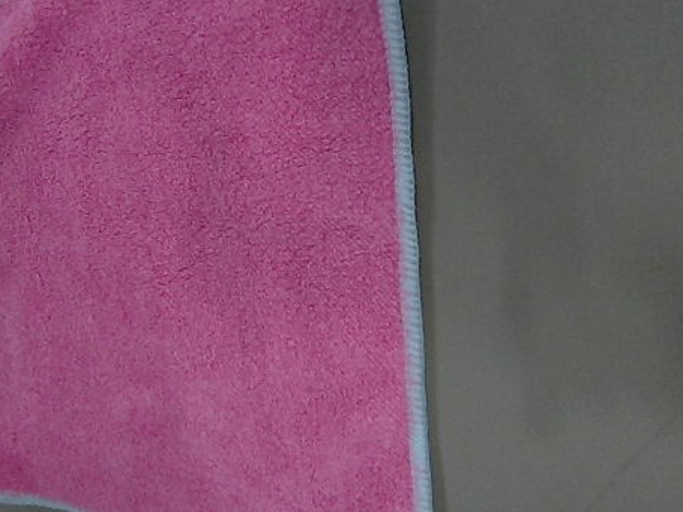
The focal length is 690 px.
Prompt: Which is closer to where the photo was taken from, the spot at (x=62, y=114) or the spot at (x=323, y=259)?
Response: the spot at (x=323, y=259)

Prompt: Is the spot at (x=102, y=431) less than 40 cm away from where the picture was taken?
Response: yes

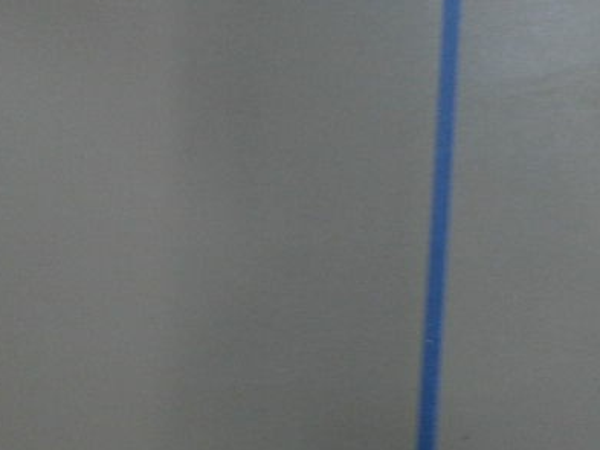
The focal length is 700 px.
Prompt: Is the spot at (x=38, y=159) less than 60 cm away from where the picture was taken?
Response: yes

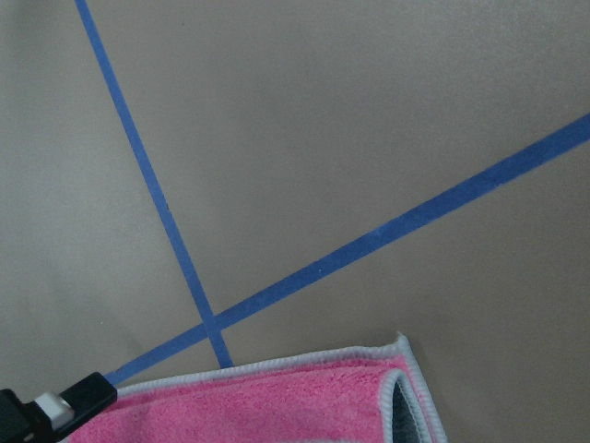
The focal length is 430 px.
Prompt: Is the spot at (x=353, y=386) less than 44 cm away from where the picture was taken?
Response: yes

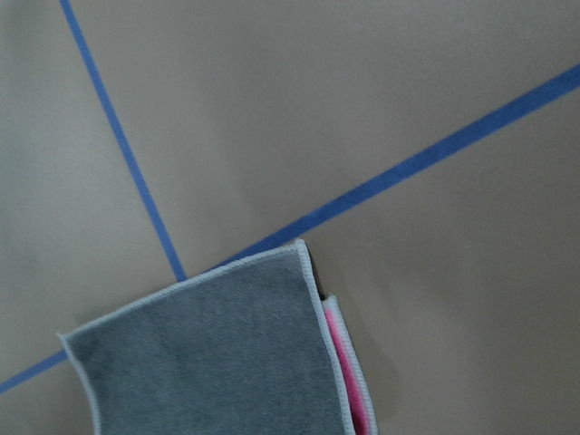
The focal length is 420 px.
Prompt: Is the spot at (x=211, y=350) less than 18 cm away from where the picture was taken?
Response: no

